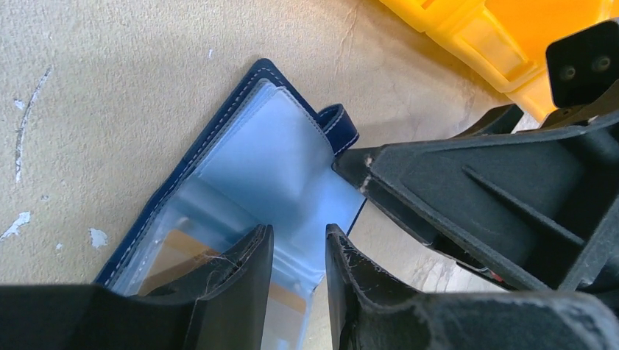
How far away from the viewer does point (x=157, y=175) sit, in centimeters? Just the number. 12.2
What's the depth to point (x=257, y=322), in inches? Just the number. 4.3
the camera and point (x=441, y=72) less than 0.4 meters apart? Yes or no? yes
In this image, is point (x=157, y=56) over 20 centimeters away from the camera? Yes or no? no
